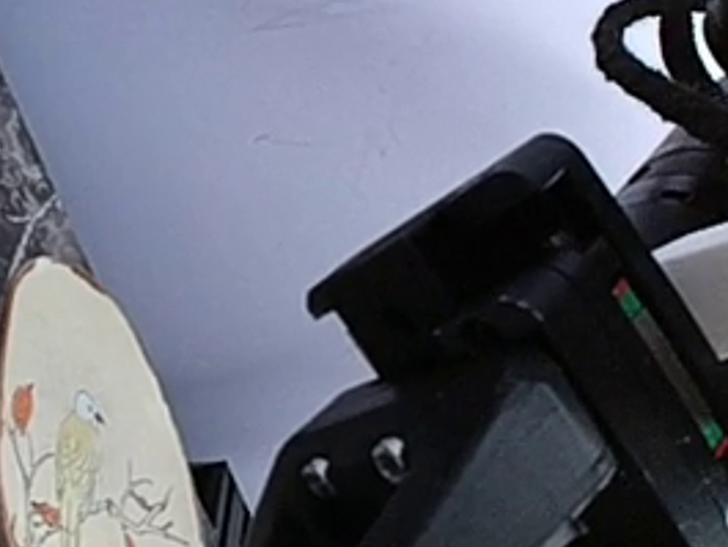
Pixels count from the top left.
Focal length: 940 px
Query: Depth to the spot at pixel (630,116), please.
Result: roughly 58.0 cm
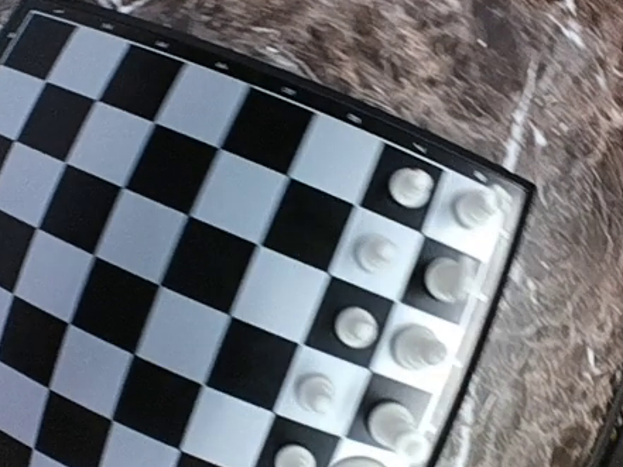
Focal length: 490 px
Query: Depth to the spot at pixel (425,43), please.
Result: roughly 23.6 cm
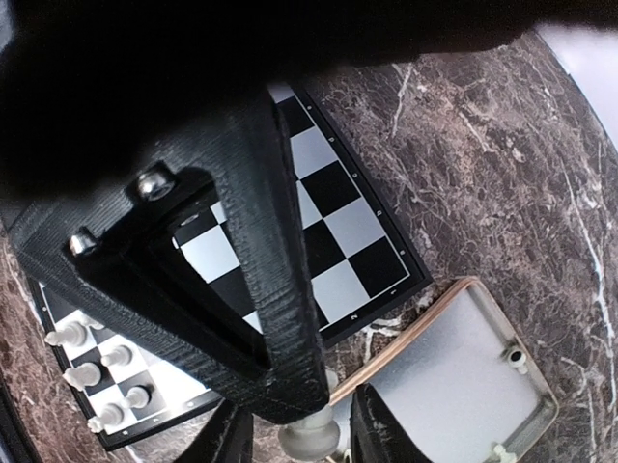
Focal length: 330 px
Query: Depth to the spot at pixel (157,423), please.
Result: roughly 19.5 cm
